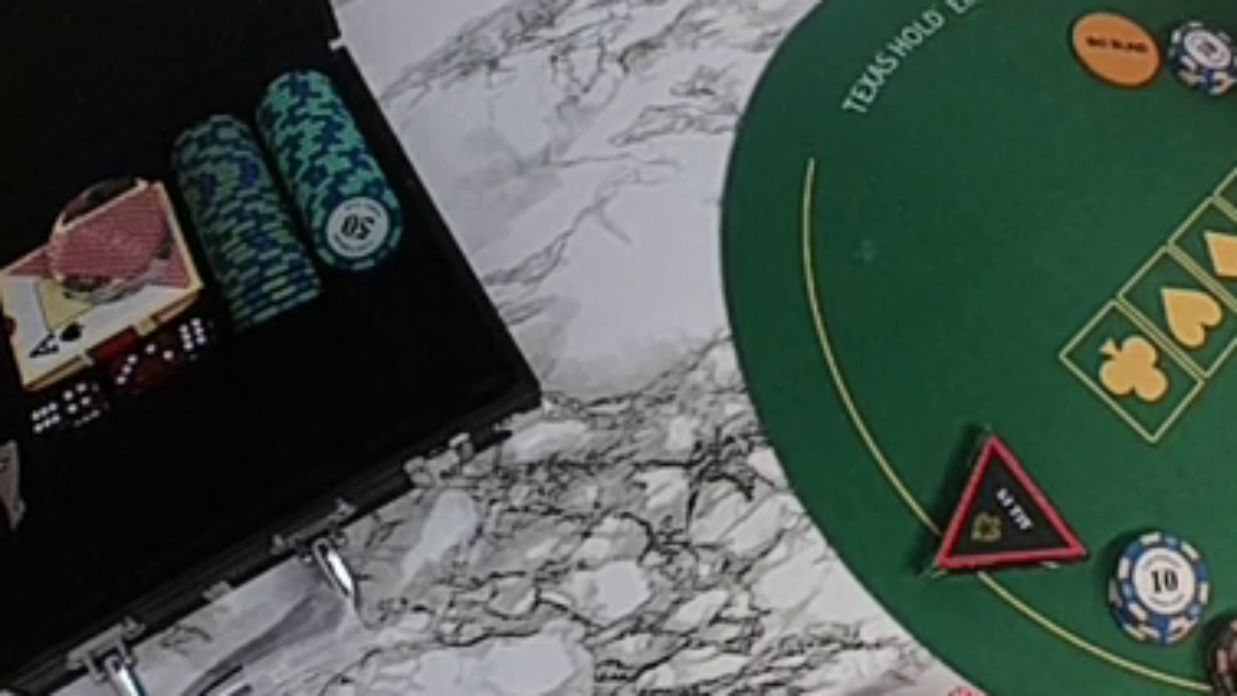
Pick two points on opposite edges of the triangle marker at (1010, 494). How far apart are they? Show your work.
Real span ≈ 4.5 cm
Endpoints: (1010, 454), (1010, 566)
Apparent span = 566 - 454 = 112 px
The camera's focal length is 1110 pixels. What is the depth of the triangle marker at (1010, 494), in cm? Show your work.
Distance from the camera = focal length · real span / apparent span = 1110 · 4.5 / 112 = 44.6 cm
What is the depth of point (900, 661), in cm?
40.6
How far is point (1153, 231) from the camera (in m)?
0.504
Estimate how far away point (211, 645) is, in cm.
37.9
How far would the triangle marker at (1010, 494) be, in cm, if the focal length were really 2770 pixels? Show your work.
Distance from the camera = focal length · real span / apparent span = 2770 · 4.5 / 112 = 111.3 cm
